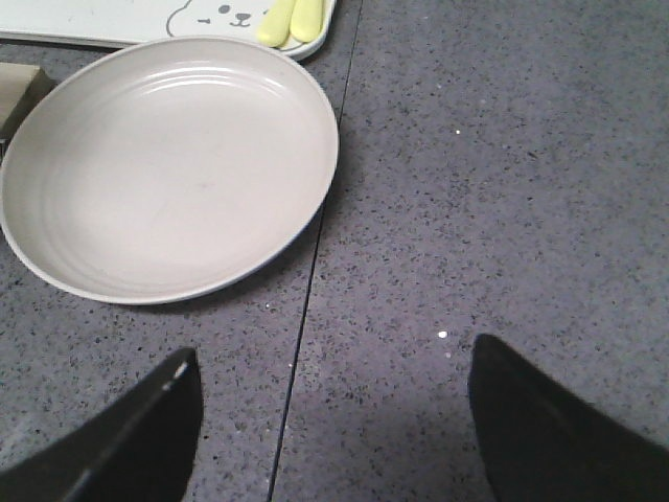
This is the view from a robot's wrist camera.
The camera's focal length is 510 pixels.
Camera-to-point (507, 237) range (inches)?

Roughly 11.2 in from the viewpoint.

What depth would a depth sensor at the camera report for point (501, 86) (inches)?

The depth is 13.7 in.

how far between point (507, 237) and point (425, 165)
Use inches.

About 2.7 in apart.

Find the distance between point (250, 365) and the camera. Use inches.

That's 10.1 in.

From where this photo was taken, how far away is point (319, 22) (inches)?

That's 15.1 in.

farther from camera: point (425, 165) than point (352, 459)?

yes

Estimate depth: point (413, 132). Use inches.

Depth: 13.1 in.

